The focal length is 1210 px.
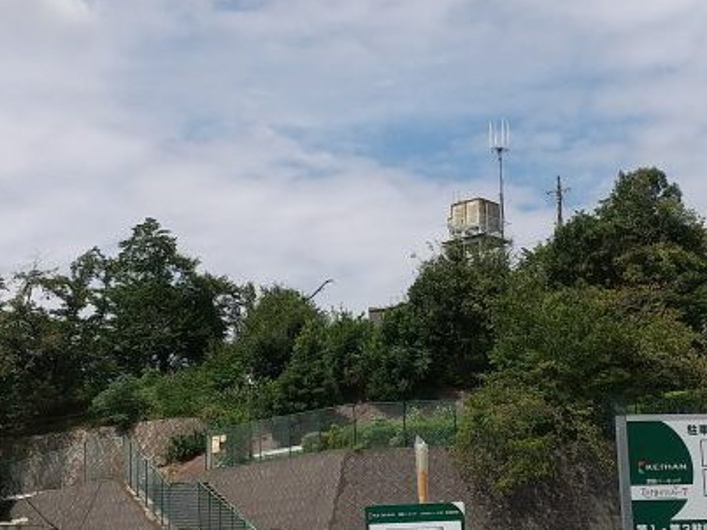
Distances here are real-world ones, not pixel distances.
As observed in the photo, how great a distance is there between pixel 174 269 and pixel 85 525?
30720 millimetres

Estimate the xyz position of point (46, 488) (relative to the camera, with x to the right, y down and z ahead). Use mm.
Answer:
(-13763, 10059, 54529)

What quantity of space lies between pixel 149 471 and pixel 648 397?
18.0 meters

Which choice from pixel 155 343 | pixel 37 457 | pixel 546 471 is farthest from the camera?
pixel 155 343

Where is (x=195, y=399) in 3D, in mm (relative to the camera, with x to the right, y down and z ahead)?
(-7565, 6463, 58256)

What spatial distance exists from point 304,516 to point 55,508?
488 inches

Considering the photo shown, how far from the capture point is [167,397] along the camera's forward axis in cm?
5894

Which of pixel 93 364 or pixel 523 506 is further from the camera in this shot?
pixel 93 364

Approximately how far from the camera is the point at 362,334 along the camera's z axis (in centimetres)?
5663

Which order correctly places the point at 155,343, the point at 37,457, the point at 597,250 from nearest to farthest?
the point at 597,250, the point at 37,457, the point at 155,343

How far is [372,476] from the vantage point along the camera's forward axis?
4084 cm

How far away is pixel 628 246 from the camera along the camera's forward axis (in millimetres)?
47325

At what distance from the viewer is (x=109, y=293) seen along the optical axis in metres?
70.7

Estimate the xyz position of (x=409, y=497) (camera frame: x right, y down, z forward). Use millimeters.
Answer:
(1910, 7915, 40839)

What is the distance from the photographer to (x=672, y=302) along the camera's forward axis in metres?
45.3

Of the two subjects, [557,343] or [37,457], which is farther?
[37,457]

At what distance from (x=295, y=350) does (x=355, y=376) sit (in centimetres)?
338

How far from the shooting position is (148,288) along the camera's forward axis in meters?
71.8

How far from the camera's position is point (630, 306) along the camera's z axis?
4478cm

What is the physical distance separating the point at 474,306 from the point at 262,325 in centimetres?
1363

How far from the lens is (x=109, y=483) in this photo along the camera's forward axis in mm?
44634

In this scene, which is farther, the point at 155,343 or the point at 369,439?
the point at 155,343

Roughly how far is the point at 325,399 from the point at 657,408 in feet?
60.1
